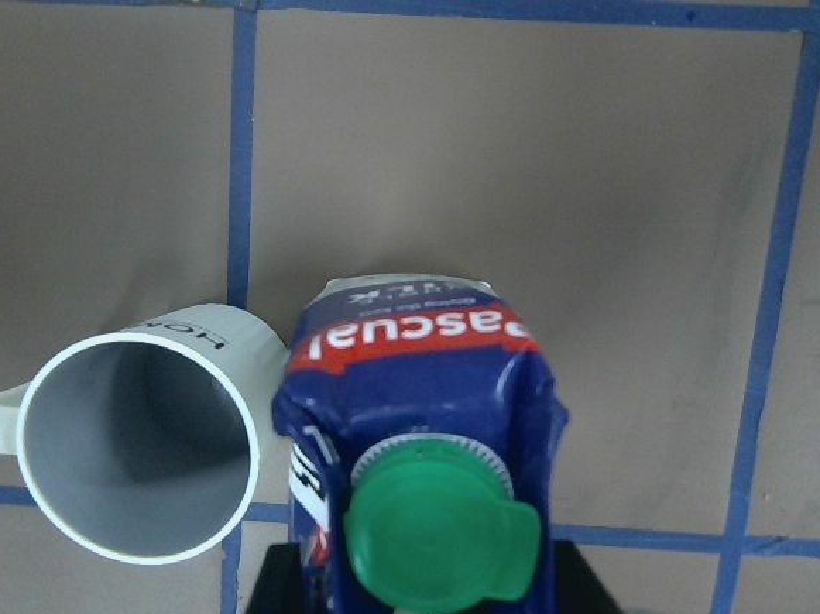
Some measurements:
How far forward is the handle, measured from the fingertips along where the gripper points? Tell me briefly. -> Roughly 0.078 meters ahead of the tips.
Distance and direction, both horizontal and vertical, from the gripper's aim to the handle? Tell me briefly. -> Shift it 0.144 meters left and 0.025 meters up.
